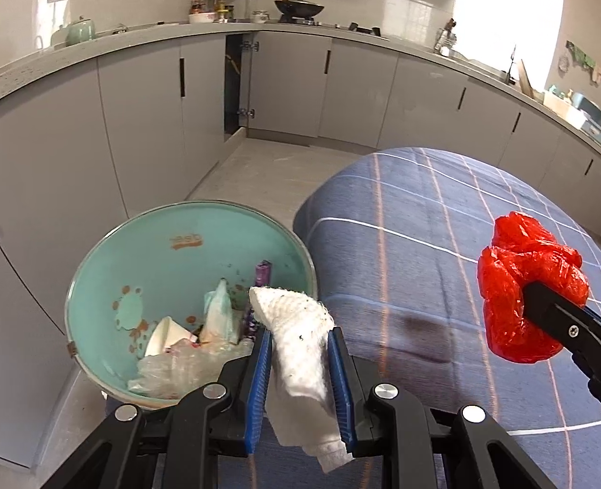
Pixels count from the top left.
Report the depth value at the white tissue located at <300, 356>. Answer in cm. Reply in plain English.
9.8 centimeters or so.
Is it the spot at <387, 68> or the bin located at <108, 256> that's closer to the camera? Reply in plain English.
The bin located at <108, 256>.
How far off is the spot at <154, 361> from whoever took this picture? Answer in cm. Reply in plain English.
Depth: 22.8 centimeters.
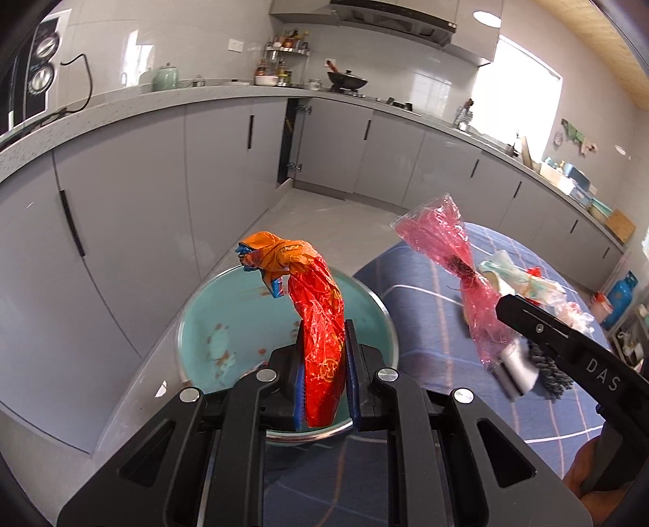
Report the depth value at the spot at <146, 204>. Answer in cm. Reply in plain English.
50.0 centimeters or so.
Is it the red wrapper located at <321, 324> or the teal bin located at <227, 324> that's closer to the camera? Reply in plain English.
The red wrapper.
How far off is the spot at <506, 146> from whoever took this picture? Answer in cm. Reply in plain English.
Depth: 171.3 centimeters.
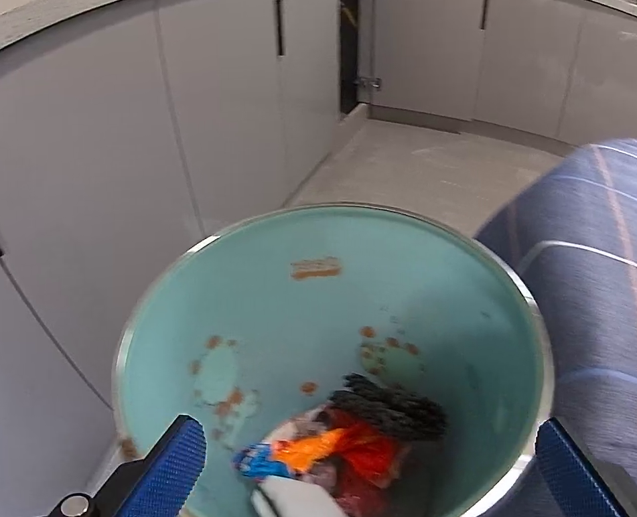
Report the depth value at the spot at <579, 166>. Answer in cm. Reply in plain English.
28.8 centimeters or so.
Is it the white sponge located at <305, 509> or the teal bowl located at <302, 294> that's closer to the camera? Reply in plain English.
The white sponge.
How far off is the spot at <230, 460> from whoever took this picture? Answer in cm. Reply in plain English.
Depth: 29.7 centimeters.
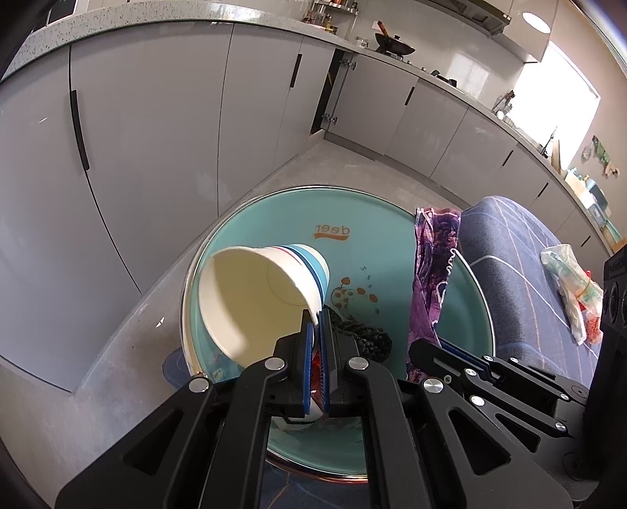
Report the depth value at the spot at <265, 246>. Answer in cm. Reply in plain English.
20.7 centimeters or so.
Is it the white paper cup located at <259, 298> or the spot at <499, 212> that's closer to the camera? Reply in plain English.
The white paper cup located at <259, 298>.
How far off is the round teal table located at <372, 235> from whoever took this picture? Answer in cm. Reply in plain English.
Depth: 24.3 centimeters.
